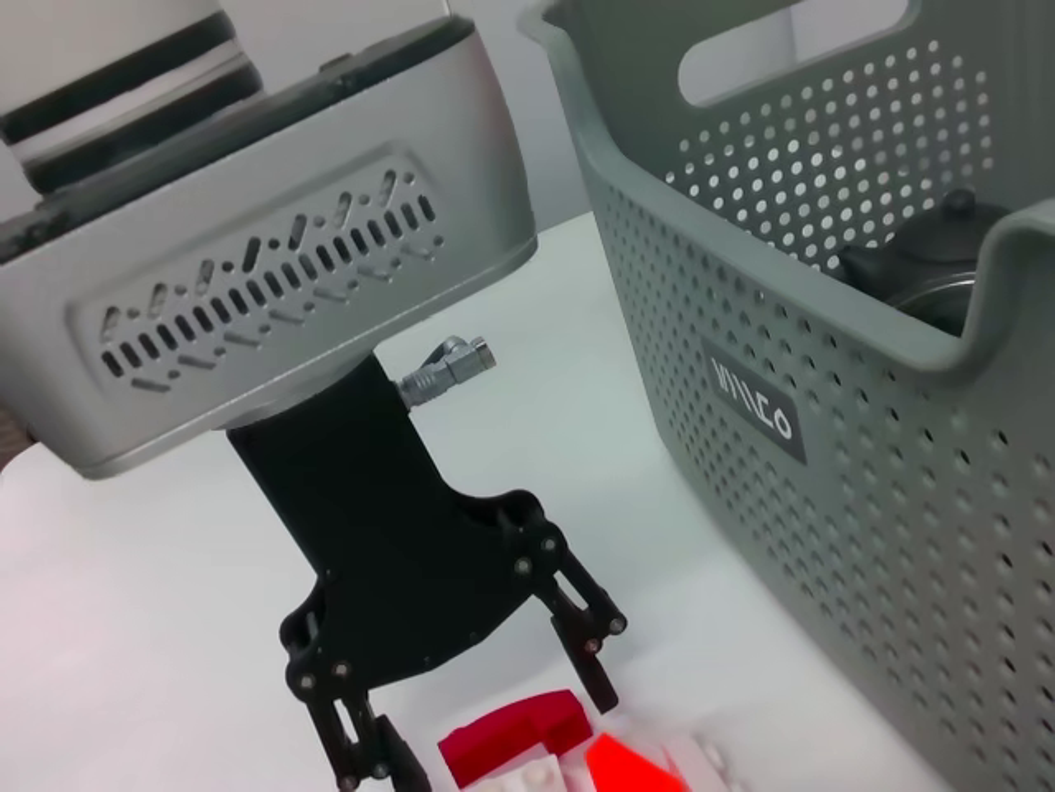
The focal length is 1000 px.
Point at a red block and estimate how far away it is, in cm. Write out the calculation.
Pixel: (551, 718)
Opposite edges: (445, 761), (584, 713)
Apparent size = √((584 − 445)² + (761 − 713)²) = 147 px
True size ≈ 4.7 cm
Depth = focal length × true size ÷ apparent size = 1000 × 4.7 ÷ 147 = 32.0 cm
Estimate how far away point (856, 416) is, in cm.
23.1
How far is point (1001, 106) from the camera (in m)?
0.455
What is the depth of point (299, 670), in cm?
27.2
